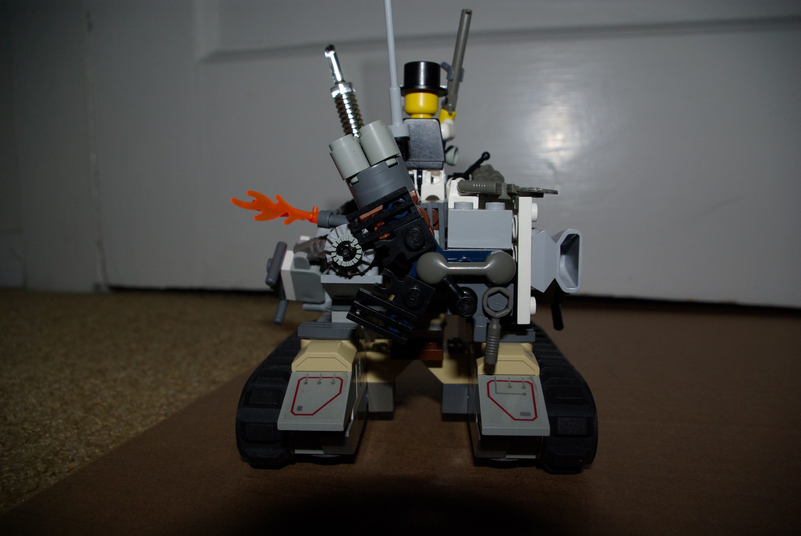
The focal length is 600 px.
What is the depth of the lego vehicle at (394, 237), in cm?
19.5
